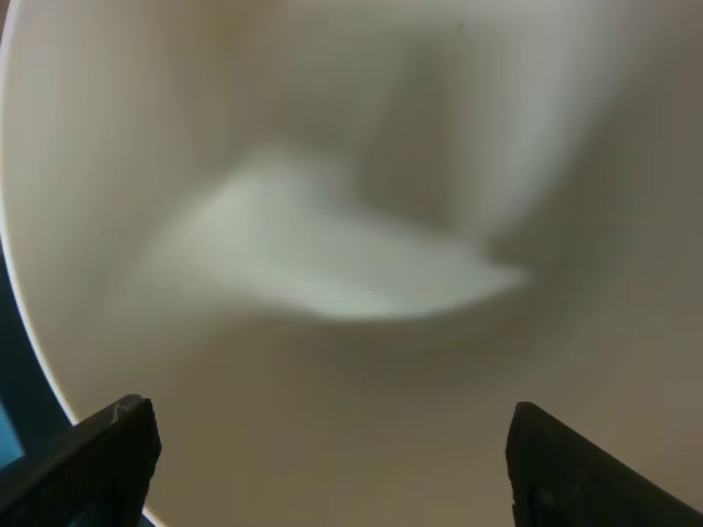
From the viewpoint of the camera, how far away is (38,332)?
0.399 feet

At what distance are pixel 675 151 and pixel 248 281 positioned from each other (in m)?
0.13

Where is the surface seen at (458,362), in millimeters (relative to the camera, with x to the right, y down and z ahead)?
(32, 29, 146)

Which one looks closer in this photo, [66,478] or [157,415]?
[66,478]

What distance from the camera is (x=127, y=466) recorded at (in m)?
0.09

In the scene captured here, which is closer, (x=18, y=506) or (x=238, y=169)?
(x=18, y=506)

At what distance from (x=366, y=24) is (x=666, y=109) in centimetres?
7.9

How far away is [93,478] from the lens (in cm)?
7.6

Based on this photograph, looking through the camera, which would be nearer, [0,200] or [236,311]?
[0,200]

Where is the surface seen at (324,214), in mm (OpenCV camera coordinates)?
(-9, -15, 152)

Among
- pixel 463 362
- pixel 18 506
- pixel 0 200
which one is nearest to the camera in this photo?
pixel 18 506

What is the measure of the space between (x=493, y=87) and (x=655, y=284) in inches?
2.55

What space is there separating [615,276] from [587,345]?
20 mm

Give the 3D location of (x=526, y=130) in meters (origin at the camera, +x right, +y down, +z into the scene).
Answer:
(0.045, -0.035, 0.128)

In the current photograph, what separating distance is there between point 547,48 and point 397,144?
0.144 feet

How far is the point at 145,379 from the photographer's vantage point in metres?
0.13

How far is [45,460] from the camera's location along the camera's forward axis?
71 mm

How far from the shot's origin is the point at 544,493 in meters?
0.08

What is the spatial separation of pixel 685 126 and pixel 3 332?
197 mm

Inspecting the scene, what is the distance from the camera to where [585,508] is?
68mm

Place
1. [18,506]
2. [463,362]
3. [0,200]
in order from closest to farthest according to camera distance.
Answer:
1. [18,506]
2. [0,200]
3. [463,362]

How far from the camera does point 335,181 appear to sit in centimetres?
14.9

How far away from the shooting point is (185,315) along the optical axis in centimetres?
15.0
